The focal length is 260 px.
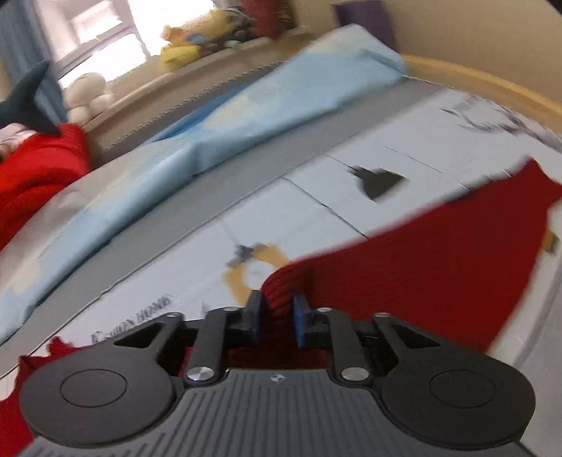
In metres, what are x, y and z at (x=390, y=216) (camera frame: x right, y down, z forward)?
(0.112, -0.021, 0.247)

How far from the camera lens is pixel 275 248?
0.875 ft

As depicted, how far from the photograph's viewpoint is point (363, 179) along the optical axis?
296 mm

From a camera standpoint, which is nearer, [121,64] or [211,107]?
[211,107]

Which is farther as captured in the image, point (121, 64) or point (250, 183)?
point (121, 64)

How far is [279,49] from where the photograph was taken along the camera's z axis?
36.63 inches

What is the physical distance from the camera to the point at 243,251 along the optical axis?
27.7 centimetres

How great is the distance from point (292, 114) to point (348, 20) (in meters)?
0.695

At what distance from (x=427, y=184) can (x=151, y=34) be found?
1707 mm

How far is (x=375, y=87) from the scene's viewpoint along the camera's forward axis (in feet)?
1.555

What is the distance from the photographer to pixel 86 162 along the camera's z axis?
522 mm

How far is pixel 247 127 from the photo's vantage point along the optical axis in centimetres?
43.6

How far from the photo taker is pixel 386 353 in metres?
0.068

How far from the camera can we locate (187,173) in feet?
1.346

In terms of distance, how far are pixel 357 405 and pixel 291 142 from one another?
409mm

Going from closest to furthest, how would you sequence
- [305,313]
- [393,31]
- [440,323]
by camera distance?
[305,313] < [440,323] < [393,31]

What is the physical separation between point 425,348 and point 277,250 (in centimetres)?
20.7

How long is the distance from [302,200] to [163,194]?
241 mm

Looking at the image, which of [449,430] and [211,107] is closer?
[449,430]

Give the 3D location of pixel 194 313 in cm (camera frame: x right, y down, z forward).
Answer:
(-8.3, 7.5, 24.1)

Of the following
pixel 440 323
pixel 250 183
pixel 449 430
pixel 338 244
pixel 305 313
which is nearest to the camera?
pixel 449 430

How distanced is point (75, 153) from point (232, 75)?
698 mm

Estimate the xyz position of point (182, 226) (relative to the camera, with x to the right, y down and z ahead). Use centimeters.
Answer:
(-13.3, -1.4, 34.5)
